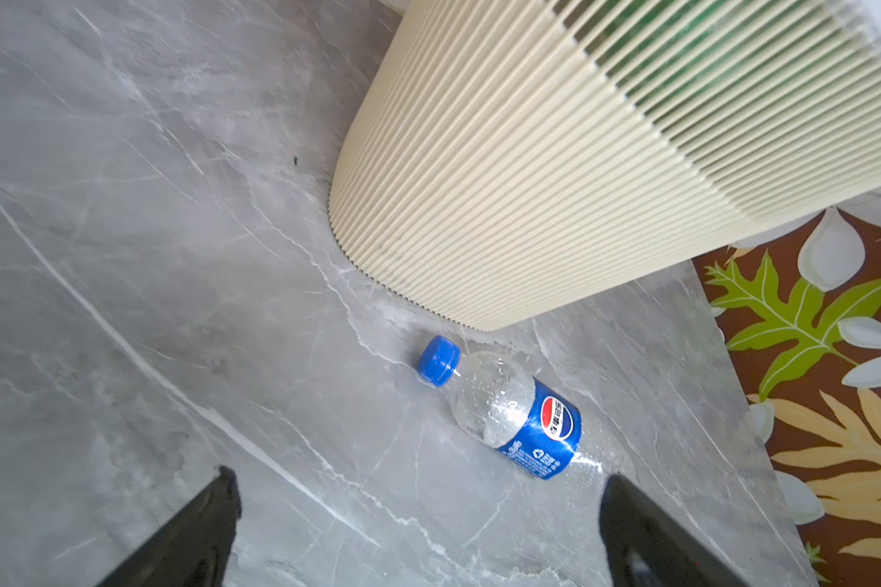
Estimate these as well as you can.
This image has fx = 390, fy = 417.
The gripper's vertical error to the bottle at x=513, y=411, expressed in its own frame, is 0.100 m down.
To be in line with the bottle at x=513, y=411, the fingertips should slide 0.065 m to the right.
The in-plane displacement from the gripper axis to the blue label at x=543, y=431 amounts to 0.086 m to the right and 0.112 m down.
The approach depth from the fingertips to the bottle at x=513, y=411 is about 0.131 m.
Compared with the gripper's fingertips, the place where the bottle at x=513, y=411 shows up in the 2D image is higher.
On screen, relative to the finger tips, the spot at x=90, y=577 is lower.
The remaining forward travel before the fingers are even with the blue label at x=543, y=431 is 0.127 m.
